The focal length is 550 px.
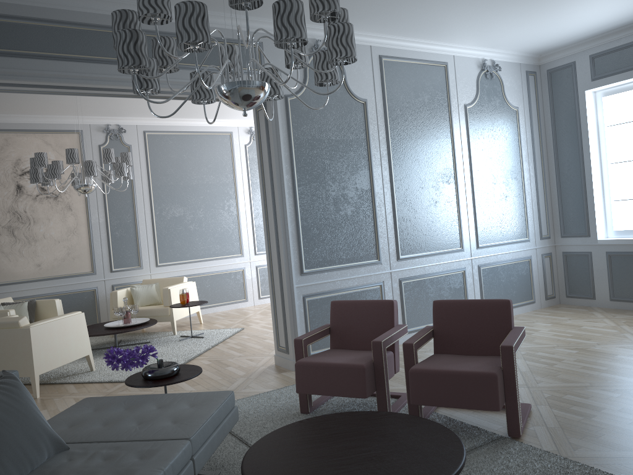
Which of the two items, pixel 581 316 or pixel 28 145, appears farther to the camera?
pixel 28 145

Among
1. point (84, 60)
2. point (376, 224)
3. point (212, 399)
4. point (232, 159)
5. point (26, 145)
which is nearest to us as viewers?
point (212, 399)

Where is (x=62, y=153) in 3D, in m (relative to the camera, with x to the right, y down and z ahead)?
(-3.16, -0.92, 6.83)

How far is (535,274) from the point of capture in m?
5.90

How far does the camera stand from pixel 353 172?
4681mm

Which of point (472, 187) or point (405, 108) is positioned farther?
point (472, 187)

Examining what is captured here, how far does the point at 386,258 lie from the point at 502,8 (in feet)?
7.45

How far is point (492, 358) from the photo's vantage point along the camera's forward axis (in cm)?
294

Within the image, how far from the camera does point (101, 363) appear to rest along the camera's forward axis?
16.9 ft

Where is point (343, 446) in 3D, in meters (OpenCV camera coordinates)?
(0.11, 0.89, 2.23)

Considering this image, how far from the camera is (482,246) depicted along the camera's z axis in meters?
5.47

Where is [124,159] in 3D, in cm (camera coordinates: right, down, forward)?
(-200, -72, 571)

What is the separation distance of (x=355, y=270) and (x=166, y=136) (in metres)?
4.08

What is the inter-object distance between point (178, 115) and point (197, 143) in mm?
542

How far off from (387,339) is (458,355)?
1.36ft

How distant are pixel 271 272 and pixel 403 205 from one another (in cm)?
138

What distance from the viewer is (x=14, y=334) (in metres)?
4.27

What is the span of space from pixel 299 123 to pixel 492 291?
2.68 metres

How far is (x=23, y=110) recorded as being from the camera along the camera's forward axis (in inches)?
250

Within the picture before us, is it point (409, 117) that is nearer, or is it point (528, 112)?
point (409, 117)

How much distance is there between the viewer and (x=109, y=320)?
7.05 m

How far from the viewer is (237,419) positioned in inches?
105

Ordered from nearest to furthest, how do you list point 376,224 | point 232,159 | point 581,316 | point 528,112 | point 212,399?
point 212,399
point 376,224
point 581,316
point 528,112
point 232,159
